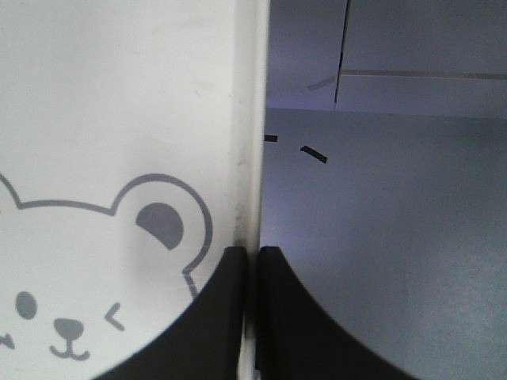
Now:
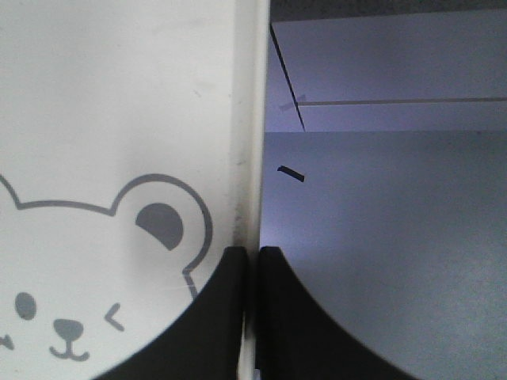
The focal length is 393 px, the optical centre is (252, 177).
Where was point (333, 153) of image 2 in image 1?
[358, 136]
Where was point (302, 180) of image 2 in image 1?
[324, 162]
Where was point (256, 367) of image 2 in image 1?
moved
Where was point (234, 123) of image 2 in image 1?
moved
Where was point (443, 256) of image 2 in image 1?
[462, 245]
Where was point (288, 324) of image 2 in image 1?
on the gripper
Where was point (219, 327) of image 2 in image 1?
on the gripper
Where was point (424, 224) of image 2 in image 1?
[446, 212]
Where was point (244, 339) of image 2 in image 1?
on the gripper
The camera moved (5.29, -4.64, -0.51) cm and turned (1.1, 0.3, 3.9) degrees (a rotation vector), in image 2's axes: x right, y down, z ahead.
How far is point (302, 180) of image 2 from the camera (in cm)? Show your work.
Same point in image 1: (324, 162)
Lens distortion: small
With the camera's turn undone = (324, 162) rotated by (-1.1, -0.3, -3.9) degrees = (321, 165)
Shift in x = 321 − 302 = 19 px
Pixels from centre = 321 − 252 = 69 px
Depth = (focal length × move right − pixels from centre × move ahead) ÷ shift = (393 × 5.29 − 69 × (-0.51)) ÷ 19 = (2078.97 − (-35.19)) ÷ 19 = 2114.16 ÷ 19 = 111.3 cm
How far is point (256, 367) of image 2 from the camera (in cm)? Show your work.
Same point in image 1: it moved, so can't triangulate
Estimated depth ≈ 11.9 cm
